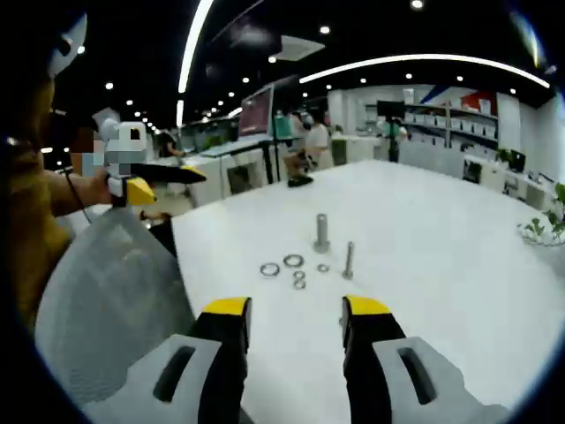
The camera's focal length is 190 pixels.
The spot at pixel (360, 112) sits 288.8 centimeters from the camera.
The spot at pixel (439, 249) sits 19.8 centimeters from the camera.
The spot at pixel (335, 100) sits 303.4 centimeters from the camera.
